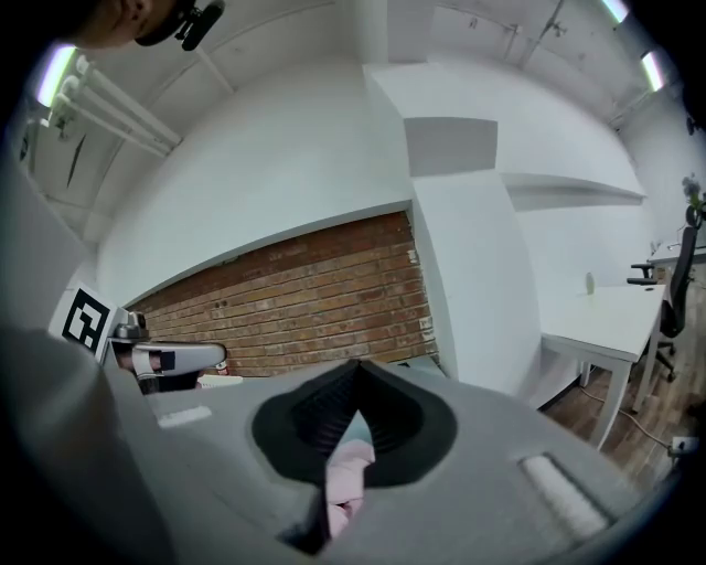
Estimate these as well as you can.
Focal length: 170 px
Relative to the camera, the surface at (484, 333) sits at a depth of 49.1 centimetres.
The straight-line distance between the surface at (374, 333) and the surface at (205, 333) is 106.1 centimetres.
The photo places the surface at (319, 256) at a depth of 78.1 centimetres.
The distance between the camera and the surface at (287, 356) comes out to 76.5 centimetres.
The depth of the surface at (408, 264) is 73.7 centimetres.
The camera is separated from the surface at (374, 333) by 73.2 centimetres.
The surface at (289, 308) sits 78.0 centimetres from the camera.
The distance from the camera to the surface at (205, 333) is 82.8 centimetres.
